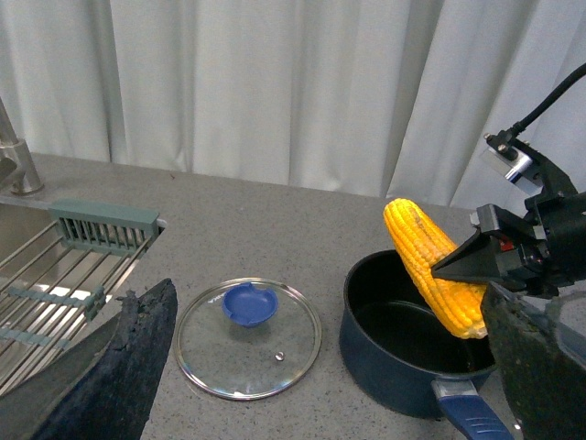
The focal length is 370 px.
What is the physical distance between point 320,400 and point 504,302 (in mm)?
317

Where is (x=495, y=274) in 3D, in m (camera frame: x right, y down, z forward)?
(0.149, 0.036, 0.265)

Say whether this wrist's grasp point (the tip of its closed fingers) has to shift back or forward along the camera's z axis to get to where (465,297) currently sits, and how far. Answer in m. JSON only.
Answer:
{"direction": "forward", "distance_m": 0.190}

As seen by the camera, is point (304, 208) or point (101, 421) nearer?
point (101, 421)

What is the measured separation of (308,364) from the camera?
39.3cm

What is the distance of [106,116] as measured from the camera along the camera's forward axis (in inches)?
29.23

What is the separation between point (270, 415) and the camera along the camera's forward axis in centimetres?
34.8

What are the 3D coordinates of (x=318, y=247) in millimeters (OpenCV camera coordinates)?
(41, 35, 577)

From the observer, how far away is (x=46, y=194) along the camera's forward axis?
668mm

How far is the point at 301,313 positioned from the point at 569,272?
28.7 centimetres

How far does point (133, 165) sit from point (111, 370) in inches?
30.96

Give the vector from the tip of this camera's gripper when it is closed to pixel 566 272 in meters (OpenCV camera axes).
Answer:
(0.175, 0.013, 0.143)

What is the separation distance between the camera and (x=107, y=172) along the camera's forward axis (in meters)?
0.74

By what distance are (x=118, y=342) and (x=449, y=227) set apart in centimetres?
65.7

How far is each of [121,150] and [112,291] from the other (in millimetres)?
363

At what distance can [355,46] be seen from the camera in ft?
1.89

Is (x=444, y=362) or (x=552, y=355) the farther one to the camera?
(x=444, y=362)

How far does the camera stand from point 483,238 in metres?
0.28

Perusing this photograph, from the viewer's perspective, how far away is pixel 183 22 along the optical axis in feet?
2.00

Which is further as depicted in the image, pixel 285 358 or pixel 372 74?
pixel 372 74

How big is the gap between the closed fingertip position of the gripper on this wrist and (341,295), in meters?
0.40

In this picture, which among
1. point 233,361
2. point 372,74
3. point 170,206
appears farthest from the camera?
point 170,206

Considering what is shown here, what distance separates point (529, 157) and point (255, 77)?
475 mm

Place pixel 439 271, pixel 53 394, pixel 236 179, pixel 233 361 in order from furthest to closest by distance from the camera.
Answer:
pixel 236 179, pixel 233 361, pixel 439 271, pixel 53 394

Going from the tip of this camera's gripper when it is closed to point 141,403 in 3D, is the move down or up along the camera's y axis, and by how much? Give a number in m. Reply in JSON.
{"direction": "down", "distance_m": 0.021}

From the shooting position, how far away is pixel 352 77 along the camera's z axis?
60.6 centimetres

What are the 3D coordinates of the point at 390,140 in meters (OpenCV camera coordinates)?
(0.178, -0.154, 0.661)
